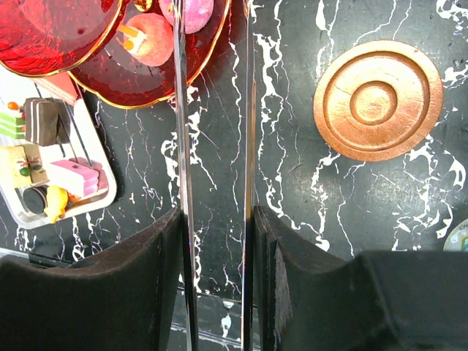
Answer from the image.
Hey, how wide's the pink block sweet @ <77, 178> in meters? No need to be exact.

roughly 0.04 m

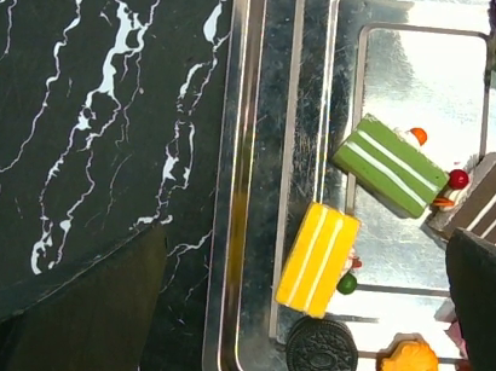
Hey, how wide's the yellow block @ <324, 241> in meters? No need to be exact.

roughly 0.03 m

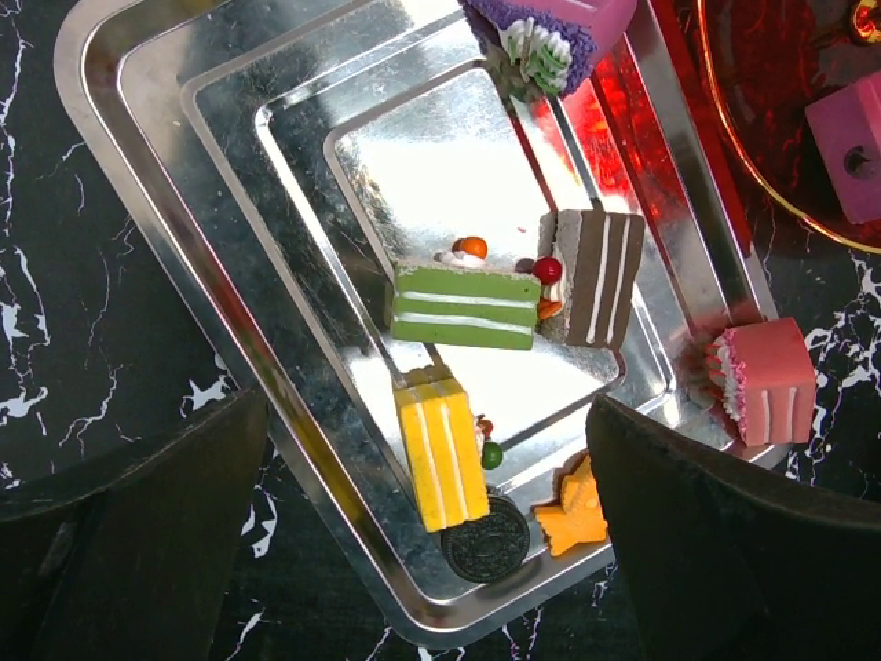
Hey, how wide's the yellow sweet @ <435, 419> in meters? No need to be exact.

roughly 0.03 m

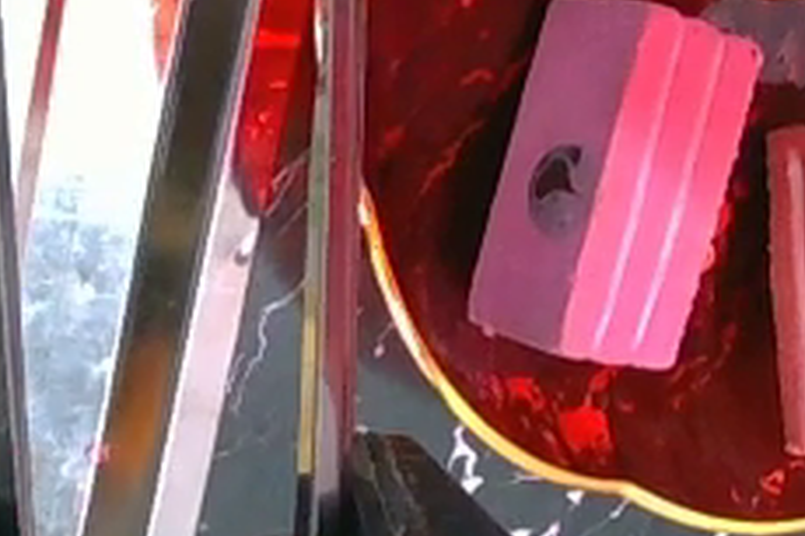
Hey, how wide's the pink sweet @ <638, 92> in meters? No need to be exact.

roughly 0.04 m

